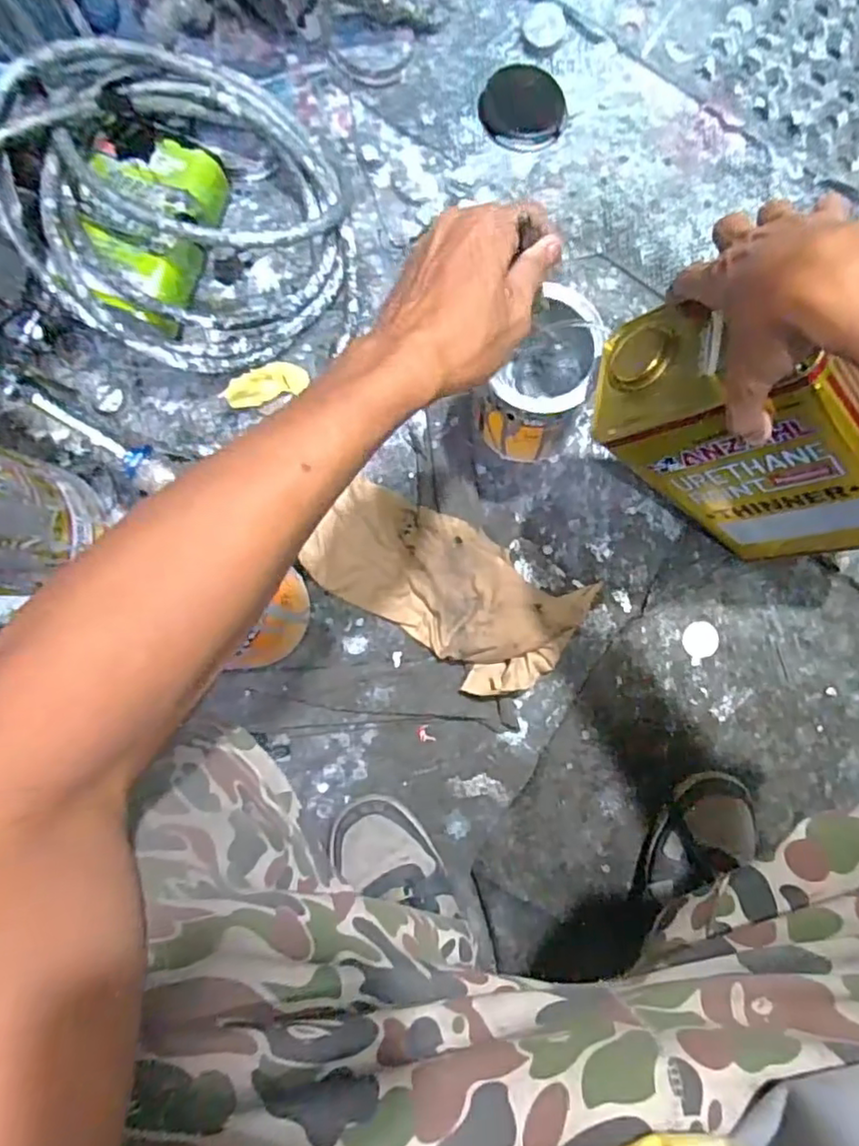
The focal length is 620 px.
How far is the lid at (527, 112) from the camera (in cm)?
65.9
